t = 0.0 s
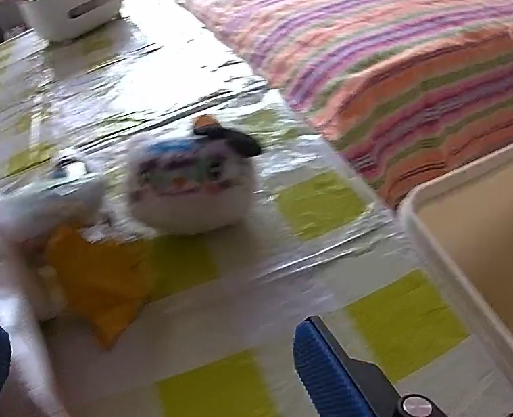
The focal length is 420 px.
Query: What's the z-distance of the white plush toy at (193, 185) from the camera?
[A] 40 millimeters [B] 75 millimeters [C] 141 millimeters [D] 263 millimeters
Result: [D] 263 millimeters
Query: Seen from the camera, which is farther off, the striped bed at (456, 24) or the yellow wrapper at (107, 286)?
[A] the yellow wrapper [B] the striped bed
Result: [B] the striped bed
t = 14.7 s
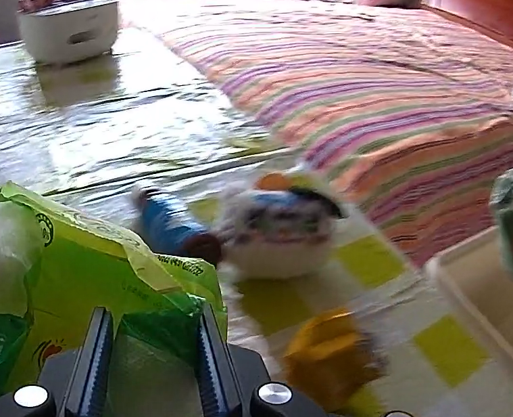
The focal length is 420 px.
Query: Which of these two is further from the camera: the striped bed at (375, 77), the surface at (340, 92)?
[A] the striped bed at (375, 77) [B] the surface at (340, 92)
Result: [A] the striped bed at (375, 77)
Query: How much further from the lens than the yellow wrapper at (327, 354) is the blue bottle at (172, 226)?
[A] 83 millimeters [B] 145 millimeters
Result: [A] 83 millimeters
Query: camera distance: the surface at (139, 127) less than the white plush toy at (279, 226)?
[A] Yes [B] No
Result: [B] No
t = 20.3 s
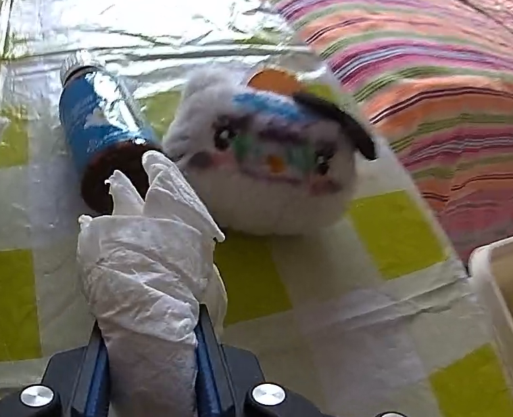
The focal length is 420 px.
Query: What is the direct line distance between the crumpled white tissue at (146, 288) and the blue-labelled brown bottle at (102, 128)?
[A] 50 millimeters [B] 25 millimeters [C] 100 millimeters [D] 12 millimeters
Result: [C] 100 millimeters
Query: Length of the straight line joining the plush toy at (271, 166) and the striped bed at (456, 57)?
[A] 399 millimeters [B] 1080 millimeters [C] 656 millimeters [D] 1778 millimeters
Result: [A] 399 millimeters
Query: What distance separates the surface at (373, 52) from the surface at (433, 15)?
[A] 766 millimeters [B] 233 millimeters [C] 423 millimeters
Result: [B] 233 millimeters
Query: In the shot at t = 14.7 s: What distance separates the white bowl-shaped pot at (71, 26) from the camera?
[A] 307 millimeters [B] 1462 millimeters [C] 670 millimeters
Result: [C] 670 millimeters
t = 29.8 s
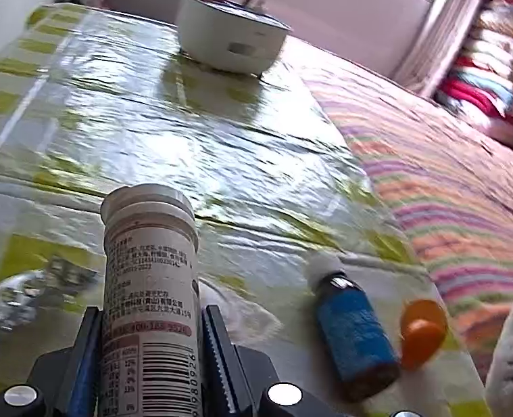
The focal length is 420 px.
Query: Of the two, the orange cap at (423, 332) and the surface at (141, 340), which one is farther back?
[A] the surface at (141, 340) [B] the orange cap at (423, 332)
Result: [B] the orange cap at (423, 332)
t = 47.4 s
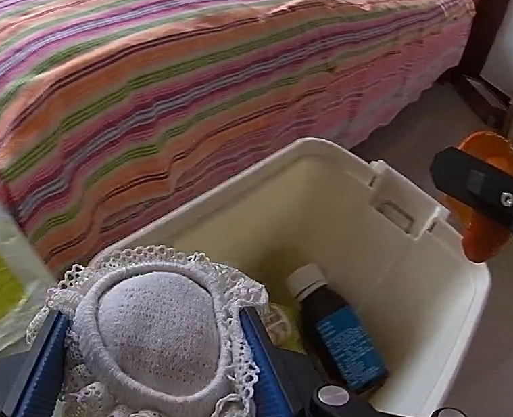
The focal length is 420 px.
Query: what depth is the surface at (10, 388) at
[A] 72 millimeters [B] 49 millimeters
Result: [A] 72 millimeters
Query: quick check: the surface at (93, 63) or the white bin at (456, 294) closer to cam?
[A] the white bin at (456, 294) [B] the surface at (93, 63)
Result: [A] the white bin at (456, 294)
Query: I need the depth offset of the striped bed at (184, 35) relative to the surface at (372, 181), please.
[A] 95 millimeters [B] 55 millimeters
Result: [A] 95 millimeters
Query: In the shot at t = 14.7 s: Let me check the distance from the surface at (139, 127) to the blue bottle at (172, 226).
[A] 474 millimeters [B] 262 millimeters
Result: [B] 262 millimeters
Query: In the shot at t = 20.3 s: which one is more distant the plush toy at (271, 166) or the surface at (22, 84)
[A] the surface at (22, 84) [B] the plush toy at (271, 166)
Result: [A] the surface at (22, 84)
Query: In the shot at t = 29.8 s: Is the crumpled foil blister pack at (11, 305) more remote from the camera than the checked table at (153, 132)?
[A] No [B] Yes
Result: [A] No
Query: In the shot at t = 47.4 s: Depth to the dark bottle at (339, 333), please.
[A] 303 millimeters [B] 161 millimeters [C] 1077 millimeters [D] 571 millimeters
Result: [A] 303 millimeters
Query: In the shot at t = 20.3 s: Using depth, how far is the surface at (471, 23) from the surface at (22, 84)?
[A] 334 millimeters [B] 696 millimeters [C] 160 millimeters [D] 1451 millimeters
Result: [B] 696 millimeters
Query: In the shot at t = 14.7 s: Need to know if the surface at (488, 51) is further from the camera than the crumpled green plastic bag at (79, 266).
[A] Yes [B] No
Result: [A] Yes
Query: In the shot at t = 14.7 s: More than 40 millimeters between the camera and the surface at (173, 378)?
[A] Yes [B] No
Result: [A] Yes
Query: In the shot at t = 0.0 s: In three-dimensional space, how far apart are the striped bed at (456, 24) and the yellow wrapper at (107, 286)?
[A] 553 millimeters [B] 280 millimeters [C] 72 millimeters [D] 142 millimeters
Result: [A] 553 millimeters
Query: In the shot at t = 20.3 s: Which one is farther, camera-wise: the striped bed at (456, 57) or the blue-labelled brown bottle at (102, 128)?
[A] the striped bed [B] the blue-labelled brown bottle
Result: [A] the striped bed
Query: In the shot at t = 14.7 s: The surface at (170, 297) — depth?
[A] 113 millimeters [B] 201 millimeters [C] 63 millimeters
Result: [A] 113 millimeters
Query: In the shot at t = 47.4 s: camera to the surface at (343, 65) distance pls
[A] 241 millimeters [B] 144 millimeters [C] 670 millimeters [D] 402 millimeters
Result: [C] 670 millimeters
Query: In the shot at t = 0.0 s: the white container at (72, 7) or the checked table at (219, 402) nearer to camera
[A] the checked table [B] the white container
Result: [A] the checked table
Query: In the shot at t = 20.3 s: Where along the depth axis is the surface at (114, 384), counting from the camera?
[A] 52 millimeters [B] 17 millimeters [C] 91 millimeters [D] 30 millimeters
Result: [C] 91 millimeters
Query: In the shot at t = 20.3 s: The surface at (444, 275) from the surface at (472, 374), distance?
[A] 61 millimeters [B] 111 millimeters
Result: [A] 61 millimeters
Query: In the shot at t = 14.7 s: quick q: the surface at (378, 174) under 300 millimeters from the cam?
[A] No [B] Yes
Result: [A] No
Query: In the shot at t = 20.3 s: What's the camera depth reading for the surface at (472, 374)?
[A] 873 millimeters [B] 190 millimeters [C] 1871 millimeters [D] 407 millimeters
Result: [B] 190 millimeters
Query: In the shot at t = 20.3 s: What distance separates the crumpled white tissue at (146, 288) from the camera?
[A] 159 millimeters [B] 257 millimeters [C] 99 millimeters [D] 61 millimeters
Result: [C] 99 millimeters
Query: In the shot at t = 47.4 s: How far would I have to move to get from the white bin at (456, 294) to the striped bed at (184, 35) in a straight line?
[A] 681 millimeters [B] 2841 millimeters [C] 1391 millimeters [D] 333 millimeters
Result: [D] 333 millimeters
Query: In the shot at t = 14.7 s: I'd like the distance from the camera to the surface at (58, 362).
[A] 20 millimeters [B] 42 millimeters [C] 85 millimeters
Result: [C] 85 millimeters
